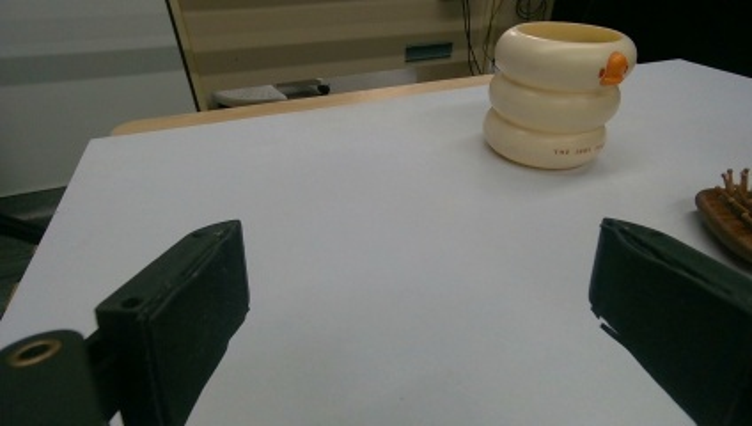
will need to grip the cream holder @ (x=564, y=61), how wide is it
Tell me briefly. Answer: For the cream holder @ (x=564, y=61), the width is 3.8 inches.
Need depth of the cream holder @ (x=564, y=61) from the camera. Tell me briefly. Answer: The cream holder @ (x=564, y=61) appears at a camera distance of 10.6 inches.
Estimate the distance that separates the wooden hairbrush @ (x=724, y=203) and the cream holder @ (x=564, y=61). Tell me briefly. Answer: The distance separating the wooden hairbrush @ (x=724, y=203) and the cream holder @ (x=564, y=61) is roughly 5.6 inches.
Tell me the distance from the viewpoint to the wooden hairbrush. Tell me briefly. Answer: In this image, the depth of the wooden hairbrush is roughly 10.0 inches.
